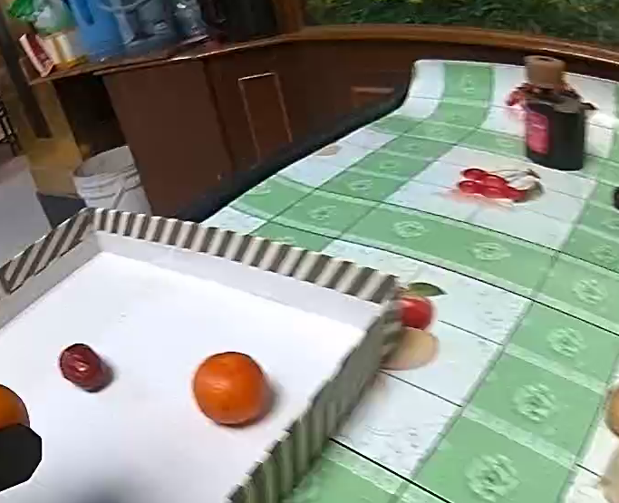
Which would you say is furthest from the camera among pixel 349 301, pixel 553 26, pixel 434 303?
pixel 553 26

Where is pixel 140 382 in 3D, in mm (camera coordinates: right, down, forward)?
(-84, 65, 265)

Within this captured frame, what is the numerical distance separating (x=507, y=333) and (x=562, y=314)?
4.0 cm

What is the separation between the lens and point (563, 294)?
0.999 feet

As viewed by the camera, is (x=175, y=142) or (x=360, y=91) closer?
(x=360, y=91)

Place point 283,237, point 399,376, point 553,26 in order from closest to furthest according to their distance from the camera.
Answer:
point 399,376 < point 283,237 < point 553,26

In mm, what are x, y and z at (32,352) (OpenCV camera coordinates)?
(-161, 54, 295)

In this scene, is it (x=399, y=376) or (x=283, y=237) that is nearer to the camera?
(x=399, y=376)

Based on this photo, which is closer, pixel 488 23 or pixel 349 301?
pixel 349 301

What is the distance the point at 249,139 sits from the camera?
1571 mm

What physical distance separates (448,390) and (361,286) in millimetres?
65

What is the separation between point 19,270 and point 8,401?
195 millimetres

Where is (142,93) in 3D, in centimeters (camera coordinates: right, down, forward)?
(-46.2, -49.2, 158.5)

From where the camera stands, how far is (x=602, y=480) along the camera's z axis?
0.196 meters

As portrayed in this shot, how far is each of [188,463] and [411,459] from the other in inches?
3.71

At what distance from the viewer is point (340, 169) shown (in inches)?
19.17

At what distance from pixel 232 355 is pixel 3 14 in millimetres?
2146

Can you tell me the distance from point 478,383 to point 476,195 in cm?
20.5

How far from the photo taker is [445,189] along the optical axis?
43.3 cm

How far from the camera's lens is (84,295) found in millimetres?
337

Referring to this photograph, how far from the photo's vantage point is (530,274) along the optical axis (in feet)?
1.059

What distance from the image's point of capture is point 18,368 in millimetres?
283

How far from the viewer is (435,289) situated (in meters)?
0.318
